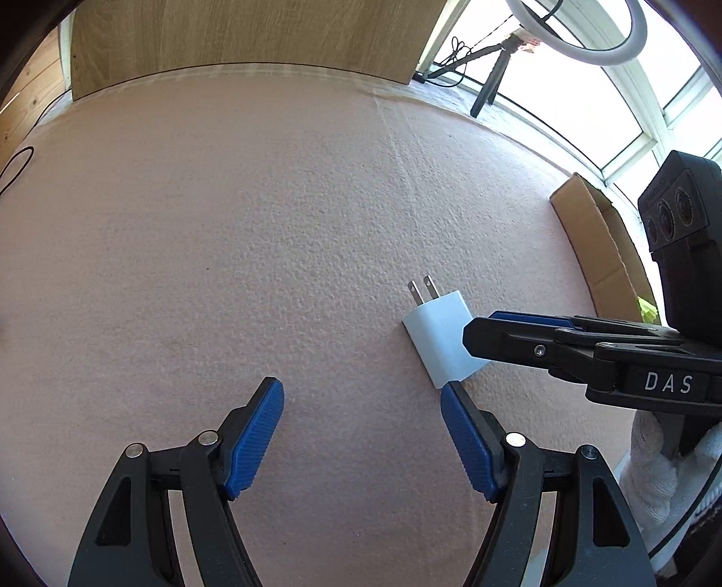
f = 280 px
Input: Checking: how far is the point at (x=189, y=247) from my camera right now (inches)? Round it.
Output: 5 in
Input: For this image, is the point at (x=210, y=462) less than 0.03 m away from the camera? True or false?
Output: False
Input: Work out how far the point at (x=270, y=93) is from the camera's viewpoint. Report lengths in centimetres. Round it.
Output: 22 cm
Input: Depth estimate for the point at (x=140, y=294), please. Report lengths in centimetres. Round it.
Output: 12 cm
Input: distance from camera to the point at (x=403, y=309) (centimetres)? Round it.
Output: 17 cm
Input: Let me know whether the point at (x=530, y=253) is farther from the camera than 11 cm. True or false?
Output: True
